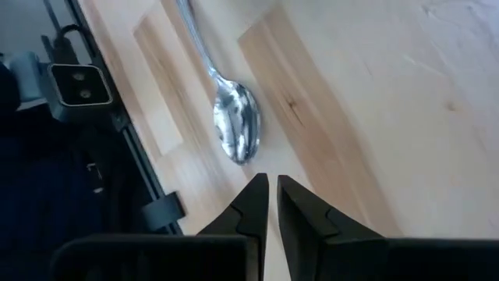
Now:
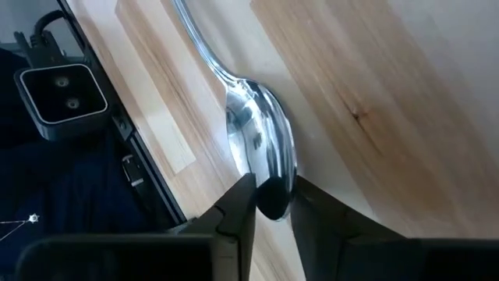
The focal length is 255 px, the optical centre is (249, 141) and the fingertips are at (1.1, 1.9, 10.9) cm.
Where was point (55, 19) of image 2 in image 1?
[72, 31]
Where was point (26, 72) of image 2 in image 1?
[54, 65]
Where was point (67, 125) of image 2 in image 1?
[77, 110]
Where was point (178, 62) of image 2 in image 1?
[181, 70]
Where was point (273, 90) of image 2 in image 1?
[250, 91]
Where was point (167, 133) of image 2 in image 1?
[161, 124]
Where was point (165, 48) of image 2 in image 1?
[171, 59]
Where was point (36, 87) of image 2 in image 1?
[59, 77]
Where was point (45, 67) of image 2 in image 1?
[67, 64]
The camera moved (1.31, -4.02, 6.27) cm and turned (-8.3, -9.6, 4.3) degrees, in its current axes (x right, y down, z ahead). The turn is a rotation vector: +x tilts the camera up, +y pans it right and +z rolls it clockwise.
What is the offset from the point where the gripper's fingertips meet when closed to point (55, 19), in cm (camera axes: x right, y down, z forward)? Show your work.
In image 1: (72, 31)
Lens distortion: small
Corrected for the turn = (72, 31) rotated by (8.3, 9.6, -4.3) degrees = (111, 10)
Parallax in x = 111 − 55 = 56 px
Pixels from centre = 111 − 249 = -138 px
Depth = (focal length × move right − pixels from centre × move ahead) / parallax = (255 × 1.31 − (-138) × 6.27) / 56 = (334.05 − (-865.26)) / 56 = 1199.31 / 56 = 21.4 cm
Right of the camera ≈ -16.5 cm
Down from the camera ≈ -10.3 cm
Offset = (right, down, depth) − fingertips = (-16.5, -10.3, 21.4) − (1.1, 1.9, 10.9) = (-17.6, -12.2, 10.5) cm
Would closing now pinch that exact spot? no
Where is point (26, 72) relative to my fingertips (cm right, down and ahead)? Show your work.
In image 1: (54, 65)
Lens distortion: small
Corrected for the turn = (54, 65) rotated by (8.3, 9.6, -4.3) degrees = (101, 46)
Parallax in x = 101 − 26 = 75 px
Pixels from centre = 101 − 249 = -148 px
Depth = (focal length × move right − pixels from centre × move ahead) / parallax = (255 × 1.31 − (-148) × 6.27) / 75 = (334.05 − (-927.96)) / 75 = 1262.01 / 75 = 16.8 cm
Right of the camera ≈ -14.9 cm
Down from the camera ≈ -4.6 cm
Offset = (right, down, depth) − fingertips = (-14.9, -4.6, 16.8) − (1.1, 1.9, 10.9) = (-16.0, -6.5, 5.9) cm
Would closing now pinch that exact spot? no
